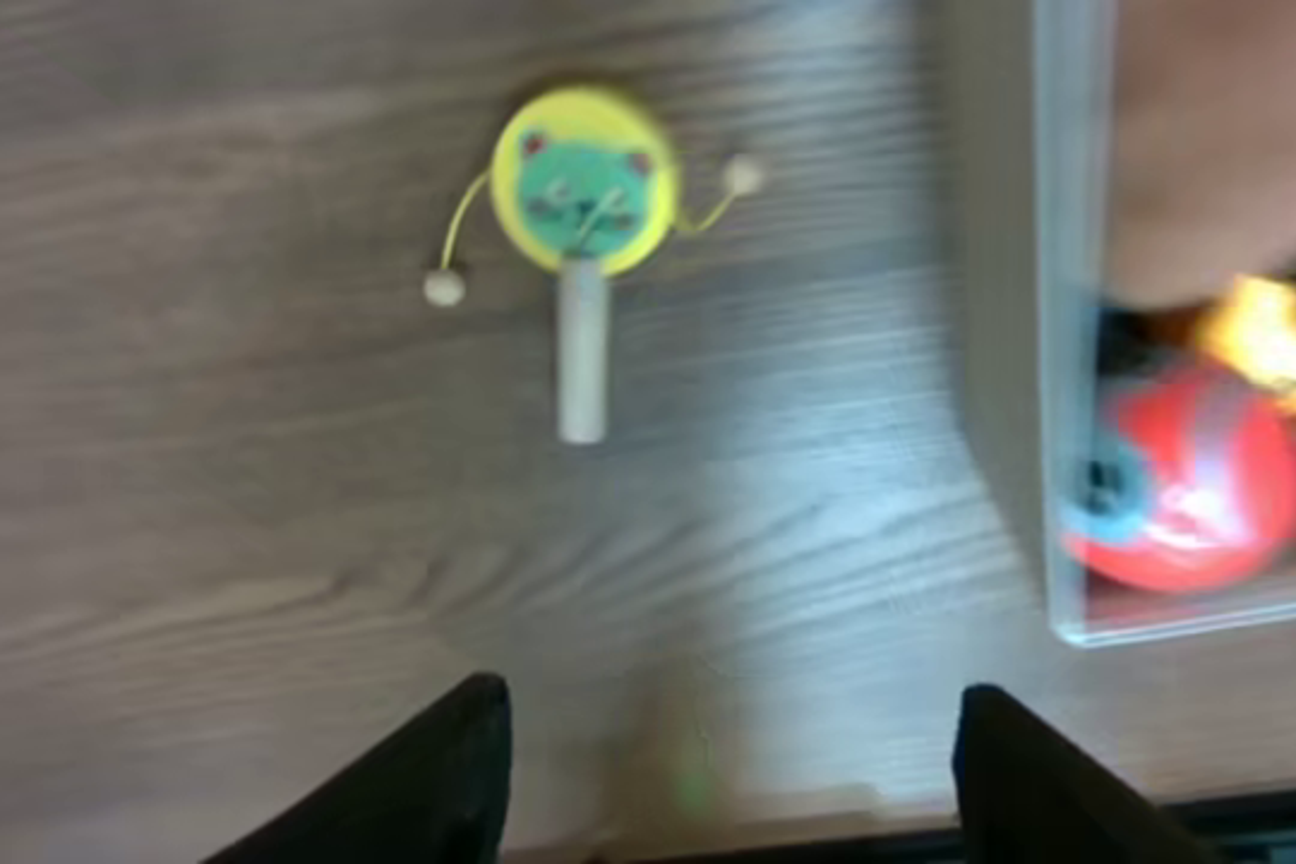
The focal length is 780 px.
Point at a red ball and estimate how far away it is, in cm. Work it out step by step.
Location: (1191, 512)
Edges: (1167, 590), (1229, 373)
Size in pixels = √((1229 - 1167)² + (590 - 373)²) = 226 px
Physical size ≈ 5.3 cm
Depth = focal length × physical size / size in pixels = 780 × 5.3 / 226 = 18.3 cm
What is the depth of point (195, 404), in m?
0.266
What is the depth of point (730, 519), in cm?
29.2
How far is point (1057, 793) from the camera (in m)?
0.068
